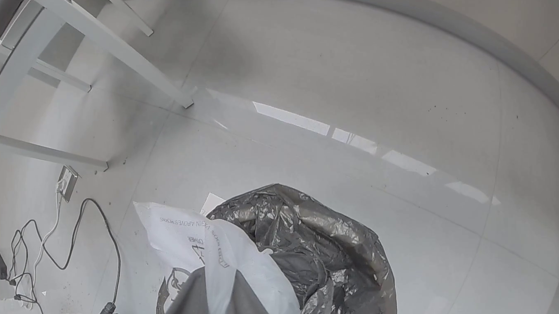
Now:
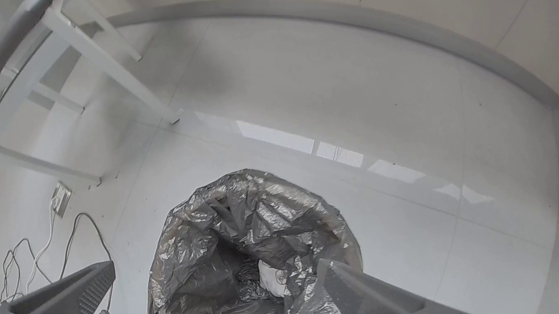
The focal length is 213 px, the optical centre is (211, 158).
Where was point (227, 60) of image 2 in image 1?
[249, 39]
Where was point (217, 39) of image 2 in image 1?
[238, 14]
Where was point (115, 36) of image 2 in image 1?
[123, 9]
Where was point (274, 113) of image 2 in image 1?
[300, 103]
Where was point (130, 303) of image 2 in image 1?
[136, 294]
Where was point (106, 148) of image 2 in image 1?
[114, 131]
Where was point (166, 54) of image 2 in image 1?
[180, 29]
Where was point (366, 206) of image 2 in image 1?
[392, 216]
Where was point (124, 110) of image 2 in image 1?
[134, 90]
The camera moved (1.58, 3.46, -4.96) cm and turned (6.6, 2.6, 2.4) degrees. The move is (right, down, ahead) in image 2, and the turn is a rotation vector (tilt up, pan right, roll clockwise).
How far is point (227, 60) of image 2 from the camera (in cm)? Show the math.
In image 1: (249, 39)
Lens distortion: too large to triangulate
Estimated depth ≈ 60.9 cm
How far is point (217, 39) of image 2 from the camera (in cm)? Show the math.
In image 1: (238, 14)
Lens distortion: too large to triangulate
Estimated depth ≈ 65.2 cm
